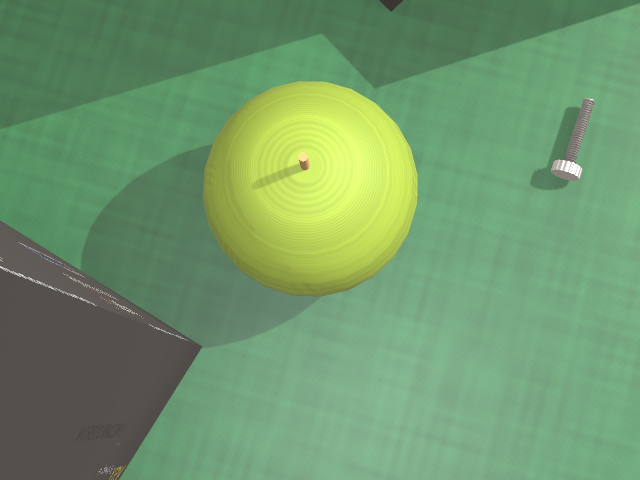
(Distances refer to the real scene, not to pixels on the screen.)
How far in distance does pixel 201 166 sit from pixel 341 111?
7.4 centimetres

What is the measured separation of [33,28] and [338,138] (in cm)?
13.5

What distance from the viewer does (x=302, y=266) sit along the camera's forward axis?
0.28 metres

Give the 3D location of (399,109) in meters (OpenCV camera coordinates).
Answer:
(0.027, -0.044, 0.340)

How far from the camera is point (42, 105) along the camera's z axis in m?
0.34

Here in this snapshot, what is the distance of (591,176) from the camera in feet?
1.09

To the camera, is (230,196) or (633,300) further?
(633,300)

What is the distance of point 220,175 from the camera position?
286mm

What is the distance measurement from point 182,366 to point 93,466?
49mm

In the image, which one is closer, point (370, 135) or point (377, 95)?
point (370, 135)

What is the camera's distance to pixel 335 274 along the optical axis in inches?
11.29

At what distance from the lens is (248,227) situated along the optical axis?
0.923ft

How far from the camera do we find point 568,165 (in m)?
0.33

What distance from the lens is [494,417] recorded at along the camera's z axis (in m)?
0.32

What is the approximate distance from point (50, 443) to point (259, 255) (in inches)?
3.39

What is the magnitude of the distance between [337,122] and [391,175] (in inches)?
0.84

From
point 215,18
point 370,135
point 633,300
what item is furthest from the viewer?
point 215,18

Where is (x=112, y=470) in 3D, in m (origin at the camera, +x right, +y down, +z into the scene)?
(-0.063, 0.070, 0.304)

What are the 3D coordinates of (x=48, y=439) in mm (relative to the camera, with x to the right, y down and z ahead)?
(-59, 44, 218)

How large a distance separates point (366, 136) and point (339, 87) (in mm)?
23

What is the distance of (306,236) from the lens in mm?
277

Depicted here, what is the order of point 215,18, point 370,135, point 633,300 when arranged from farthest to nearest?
point 215,18 > point 633,300 > point 370,135

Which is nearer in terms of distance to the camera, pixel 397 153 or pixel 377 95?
pixel 397 153
